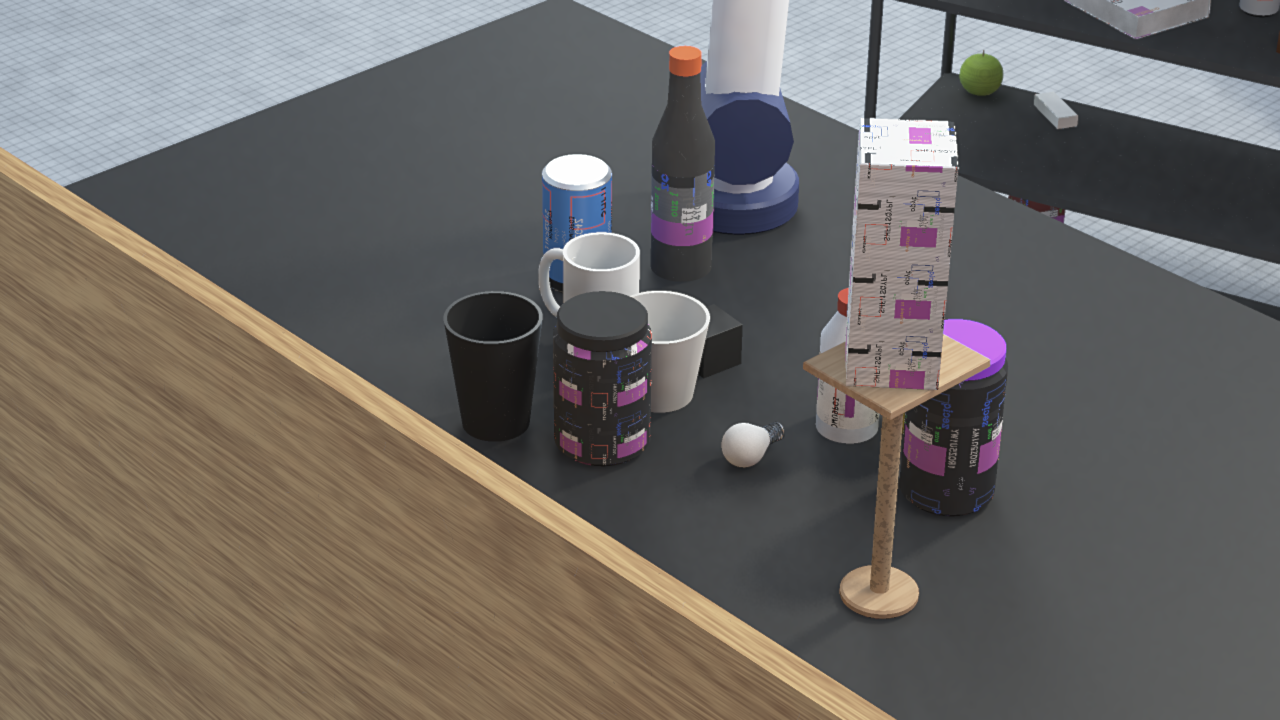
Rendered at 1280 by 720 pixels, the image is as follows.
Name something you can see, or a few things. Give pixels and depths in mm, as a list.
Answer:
- box (900, 252): 1761 mm
- cup (494, 361): 2100 mm

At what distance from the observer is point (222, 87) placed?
434.7cm

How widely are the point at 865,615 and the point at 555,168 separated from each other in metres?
0.594

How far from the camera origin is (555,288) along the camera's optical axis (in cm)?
236.5

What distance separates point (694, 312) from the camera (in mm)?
2206

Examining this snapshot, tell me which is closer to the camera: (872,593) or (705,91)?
(872,593)

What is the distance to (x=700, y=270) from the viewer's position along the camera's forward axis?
239.0 centimetres

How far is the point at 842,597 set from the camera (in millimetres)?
1970

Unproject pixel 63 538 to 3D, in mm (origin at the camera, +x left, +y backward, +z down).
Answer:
(447, -1904, 138)

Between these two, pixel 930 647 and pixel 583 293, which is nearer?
pixel 930 647

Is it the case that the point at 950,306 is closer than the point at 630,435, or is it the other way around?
the point at 630,435

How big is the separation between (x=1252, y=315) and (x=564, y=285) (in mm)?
664

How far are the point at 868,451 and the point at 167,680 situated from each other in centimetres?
64.9

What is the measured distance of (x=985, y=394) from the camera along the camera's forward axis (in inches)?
78.84

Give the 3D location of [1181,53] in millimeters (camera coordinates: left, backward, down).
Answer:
(-723, -3280, -409)

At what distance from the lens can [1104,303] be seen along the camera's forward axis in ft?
7.750

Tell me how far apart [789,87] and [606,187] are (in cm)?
209.8

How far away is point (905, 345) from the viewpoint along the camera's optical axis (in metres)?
1.803
